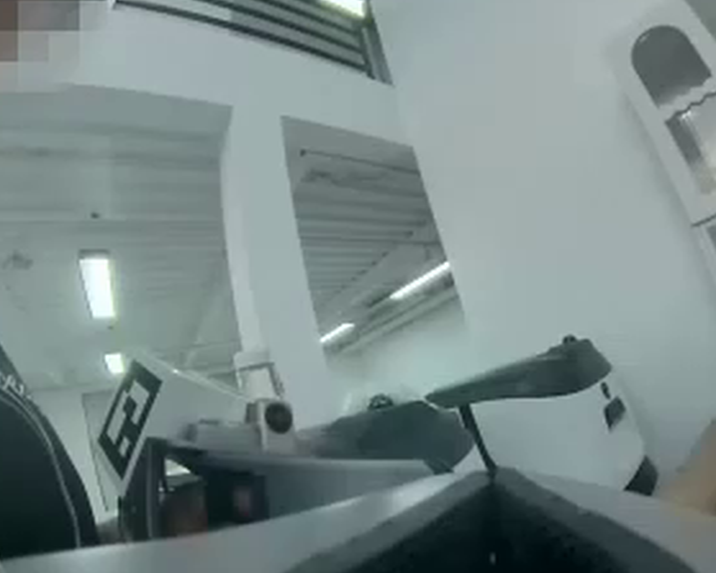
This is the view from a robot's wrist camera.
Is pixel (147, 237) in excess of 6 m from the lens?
no
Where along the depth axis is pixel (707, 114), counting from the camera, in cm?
68.8 cm
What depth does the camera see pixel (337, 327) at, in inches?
238.9 in
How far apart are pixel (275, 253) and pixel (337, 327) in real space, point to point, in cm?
466.4 cm
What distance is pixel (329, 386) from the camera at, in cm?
135.6 cm
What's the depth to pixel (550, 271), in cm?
140.8 cm
